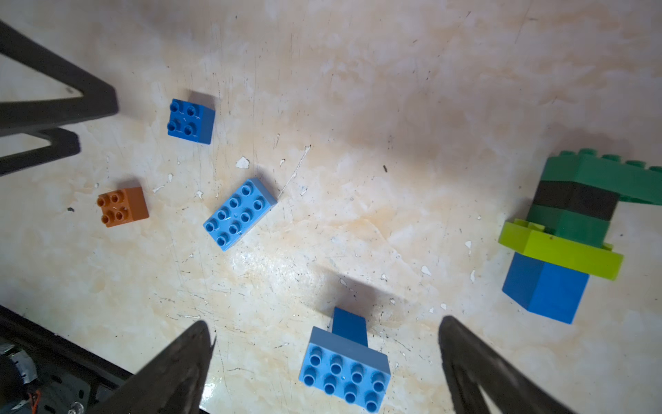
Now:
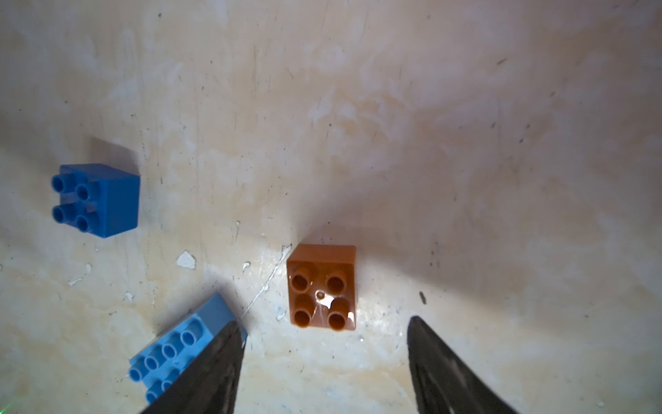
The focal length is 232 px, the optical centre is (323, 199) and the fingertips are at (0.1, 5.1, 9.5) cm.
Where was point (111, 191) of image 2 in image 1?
[204, 113]
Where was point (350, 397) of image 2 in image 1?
[346, 241]
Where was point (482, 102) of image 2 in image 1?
[407, 60]
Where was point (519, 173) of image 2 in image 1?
[427, 95]
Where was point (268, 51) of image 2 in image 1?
[299, 36]
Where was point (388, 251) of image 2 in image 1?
[365, 143]
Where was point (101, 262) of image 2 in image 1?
[180, 172]
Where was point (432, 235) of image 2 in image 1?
[388, 131]
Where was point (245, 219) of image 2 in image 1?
[282, 132]
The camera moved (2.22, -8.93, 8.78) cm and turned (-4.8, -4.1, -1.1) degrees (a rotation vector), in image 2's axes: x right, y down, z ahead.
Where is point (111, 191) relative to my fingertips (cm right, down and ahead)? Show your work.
In image 1: (204, 113)
Lens distortion: small
Corrected for the turn = (204, 113) rotated by (4.8, 4.1, 1.1) degrees = (222, 91)
Parallax in x = 222 - 111 = 111 px
Pixels from centre = 222 - 323 = -101 px
Depth = (focal length * move right - pixels from centre * move ahead) / parallax = (232 * 2.22 - (-101) * 8.78) / 111 = (515.04 - (-886.78)) / 111 = 1401.82 / 111 = 12.6 cm
Right of the camera = (x - centre x) * depth / focal length = (111 - 323) * 12.6 / 232 = -11.5 cm
Down from the camera = (y - centre y) * depth / focal length = (191 - 199) * 12.6 / 232 = -0.4 cm
From the fingertips = (right, down, depth) - fingertips = (-11.5, -0.4, 12.6) - (0.1, 5.1, 9.5) = (-11.6, -5.5, 3.1) cm
Is that point where the fingertips would close? no
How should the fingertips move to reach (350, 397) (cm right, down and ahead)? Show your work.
In image 1: (346, 241)
Lens distortion: small
Corrected for the turn = (346, 241) rotated by (4.8, 4.1, 1.1) degrees = (362, 222)
Parallax in y = 222 - 397 = -175 px
Pixels from centre = 222 - 199 = 23 px
Depth = (focal length * move down - pixels from centre * move ahead) / parallax = (232 * (-8.93) - 23 * 8.78) / (-175) = (-2071.76 - 201.94) / (-175) = -2273.7 / (-175) = 13.0 cm
Right of the camera ~ 1.5 cm
Down from the camera ~ 10.4 cm
From the fingertips = (right, down, depth) - fingertips = (1.5, 10.4, 13.0) - (0.1, 5.1, 9.5) = (1.4, 5.3, 3.5) cm
Is that point where the fingertips would close? no
